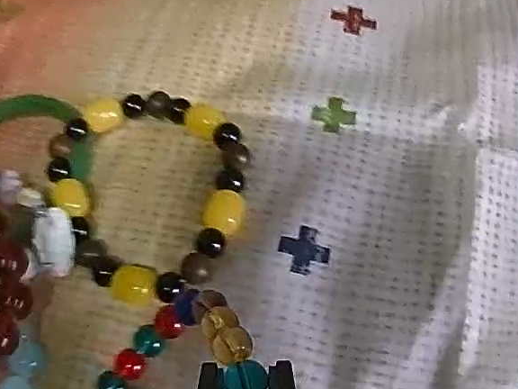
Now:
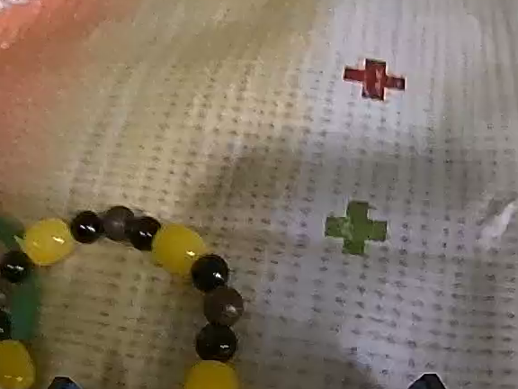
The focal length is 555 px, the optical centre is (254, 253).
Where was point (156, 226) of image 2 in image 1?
[187, 105]
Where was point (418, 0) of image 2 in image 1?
out of view
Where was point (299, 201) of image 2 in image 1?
[292, 96]
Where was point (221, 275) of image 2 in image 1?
[236, 137]
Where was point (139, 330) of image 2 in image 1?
[170, 177]
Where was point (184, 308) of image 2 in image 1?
[206, 162]
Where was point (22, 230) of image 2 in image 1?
[77, 111]
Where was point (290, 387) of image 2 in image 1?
[282, 214]
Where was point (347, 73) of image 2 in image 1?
[333, 14]
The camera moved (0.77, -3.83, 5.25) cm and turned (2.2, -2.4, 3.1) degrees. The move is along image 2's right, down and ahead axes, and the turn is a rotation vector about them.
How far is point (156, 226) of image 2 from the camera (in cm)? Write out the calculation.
In image 1: (187, 105)
Lens distortion: small
With the camera's turn undone = (187, 105) rotated by (-2.2, 2.4, -3.1) degrees = (204, 131)
Parallax in y = 131 - 226 = -95 px
Pixels from centre = 131 - 253 = -122 px
Depth = (focal length * move down - pixels from centre * move ahead) / parallax = (555 * (-3.83) - (-122) * 5.25) / (-95) = (-2125.65 - (-640.5)) / (-95) = -1485.15 / (-95) = 15.6 cm
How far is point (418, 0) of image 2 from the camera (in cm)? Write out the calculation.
In image 1: out of view, so can't triangulate
Depth ~ 19.3 cm
